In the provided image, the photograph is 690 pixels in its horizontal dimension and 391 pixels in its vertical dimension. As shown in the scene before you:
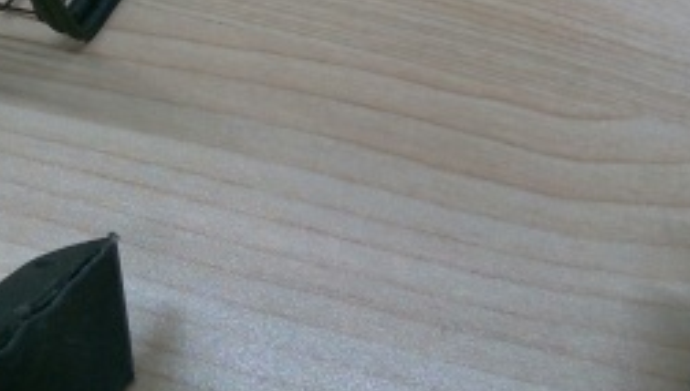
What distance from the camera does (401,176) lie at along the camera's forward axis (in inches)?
4.40

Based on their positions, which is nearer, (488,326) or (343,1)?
(488,326)

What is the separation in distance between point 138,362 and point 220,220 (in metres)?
0.028

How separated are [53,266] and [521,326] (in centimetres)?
7.1

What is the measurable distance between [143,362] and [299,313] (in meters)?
0.026

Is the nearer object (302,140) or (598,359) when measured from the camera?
(598,359)

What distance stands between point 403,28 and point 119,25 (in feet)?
0.203

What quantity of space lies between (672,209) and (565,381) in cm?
4.0

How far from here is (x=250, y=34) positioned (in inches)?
5.12

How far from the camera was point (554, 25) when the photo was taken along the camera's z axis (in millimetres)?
129

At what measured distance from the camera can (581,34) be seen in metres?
0.128

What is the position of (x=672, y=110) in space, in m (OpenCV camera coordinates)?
(0.066, -0.017, 0.118)

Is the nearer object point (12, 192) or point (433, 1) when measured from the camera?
point (12, 192)

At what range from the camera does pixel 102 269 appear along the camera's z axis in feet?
0.251

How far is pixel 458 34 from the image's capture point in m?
0.129

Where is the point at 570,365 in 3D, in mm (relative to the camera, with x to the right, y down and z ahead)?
(37, 28, 94)

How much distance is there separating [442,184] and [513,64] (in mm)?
33

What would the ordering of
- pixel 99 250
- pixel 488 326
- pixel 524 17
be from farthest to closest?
pixel 524 17
pixel 488 326
pixel 99 250

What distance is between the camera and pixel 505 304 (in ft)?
0.325

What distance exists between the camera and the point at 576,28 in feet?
0.422

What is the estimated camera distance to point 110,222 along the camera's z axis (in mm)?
109

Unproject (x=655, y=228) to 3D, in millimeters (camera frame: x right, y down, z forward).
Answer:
(56, 6, 105)

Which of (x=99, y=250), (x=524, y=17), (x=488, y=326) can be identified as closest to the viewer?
(x=99, y=250)
